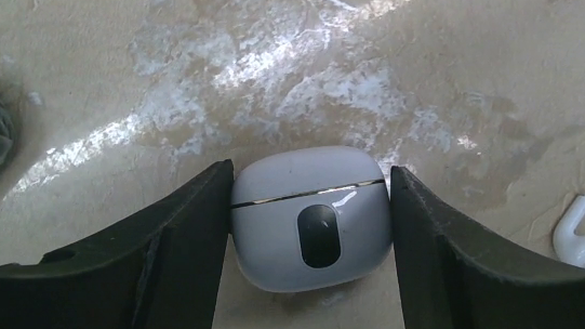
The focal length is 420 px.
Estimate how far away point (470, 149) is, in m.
0.178
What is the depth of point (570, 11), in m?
0.189
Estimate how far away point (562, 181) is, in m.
0.186
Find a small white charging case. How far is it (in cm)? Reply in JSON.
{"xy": [311, 218], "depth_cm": 12.9}
